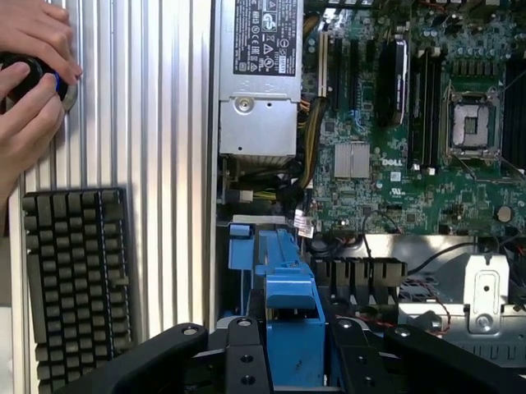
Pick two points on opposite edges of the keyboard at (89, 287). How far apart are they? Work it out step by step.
Actual size ≈ 12.1 cm
Endpoints: (30, 293), (128, 284)
Size in pixels = sqrt((128 - 30)^2 + (293 - 284)^2) = 98 px
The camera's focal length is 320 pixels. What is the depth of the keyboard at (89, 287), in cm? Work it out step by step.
Distance = focal length * actual size / size in pixels = 320 * 12.1 / 98 = 39.5 cm
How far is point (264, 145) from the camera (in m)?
0.266
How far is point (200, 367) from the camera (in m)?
0.096
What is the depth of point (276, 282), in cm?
12.6
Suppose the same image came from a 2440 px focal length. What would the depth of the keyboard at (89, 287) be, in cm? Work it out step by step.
Distance = focal length * actual size / size in pixels = 2440 * 12.1 / 98 = 301.3 cm
